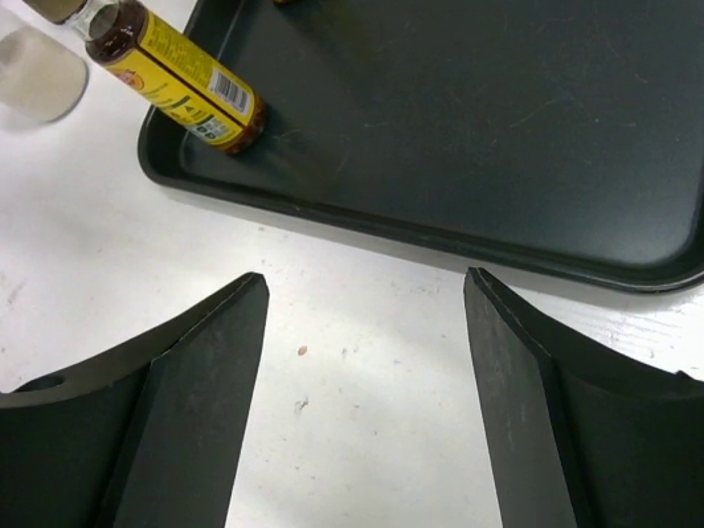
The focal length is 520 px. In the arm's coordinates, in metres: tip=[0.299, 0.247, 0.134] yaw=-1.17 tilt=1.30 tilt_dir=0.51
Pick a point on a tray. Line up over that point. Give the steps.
Tray: at (519, 81)
Spot straight below the gripper: (465, 342)
Error right in the image ≈ 0.042 m
Error up in the image ≈ 0.132 m
Image right, in the arm's axes = (cos(yaw), sin(yaw)) = (cos(-1.17), sin(-1.17)) = (0.390, -0.921)
Image up, in the arm's axes = (-sin(yaw), cos(yaw)) = (0.921, 0.390)
Move = error right · image right + error up · image up = 0.042 · (0.390, -0.921) + 0.132 · (0.921, 0.390) = (0.138, 0.013) m
Target = tip + move = (0.299, 0.247) + (0.138, 0.013) = (0.437, 0.260) m
Length of the move = √(0.138² + 0.013²) = 0.139 m
Lined up to begin with (within 0.02 m)? 0.139 ≥ 0.02, so no
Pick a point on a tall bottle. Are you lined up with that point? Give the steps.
Tall bottle: at (129, 39)
Spot straight below the gripper: (465, 342)
Error right in the image ≈ -0.124 m
Error up in the image ≈ 0.135 m
Image right, in the arm's axes = (cos(yaw), sin(yaw)) = (cos(-1.17), sin(-1.17)) = (0.390, -0.921)
Image up, in the arm's axes = (-sin(yaw), cos(yaw)) = (0.921, 0.390)
Move = error right · image right + error up · image up = -0.124 · (0.390, -0.921) + 0.135 · (0.921, 0.390) = (0.076, 0.167) m
Target = tip + move = (0.299, 0.247) + (0.076, 0.167) = (0.375, 0.414) m
Length of the move = √(0.076² + 0.167²) = 0.183 m
Lined up (within 0.02 m)? 0.183 ≥ 0.02, so no
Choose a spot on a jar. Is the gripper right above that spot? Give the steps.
Jar: at (11, 61)
Spot straight below the gripper: (465, 342)
Error right in the image ≈ -0.304 m
Error up in the image ≈ 0.213 m
Image right, in the arm's axes = (cos(yaw), sin(yaw)) = (cos(-1.17), sin(-1.17)) = (0.390, -0.921)
Image up, in the arm's axes = (-sin(yaw), cos(yaw)) = (0.921, 0.390)
Move = error right · image right + error up · image up = -0.304 · (0.390, -0.921) + 0.213 · (0.921, 0.390) = (0.078, 0.363) m
Target = tip + move = (0.299, 0.247) + (0.078, 0.363) = (0.377, 0.610) m
Length of the move = √(0.078² + 0.363²) = 0.371 m
Lined up (within 0.02 m)? 0.371 ≥ 0.02, so no
